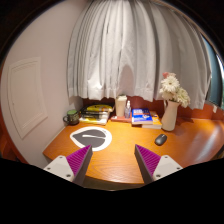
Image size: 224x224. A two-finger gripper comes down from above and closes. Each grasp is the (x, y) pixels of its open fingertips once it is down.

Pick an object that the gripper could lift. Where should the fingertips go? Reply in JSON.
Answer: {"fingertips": [[156, 137], [165, 143]]}

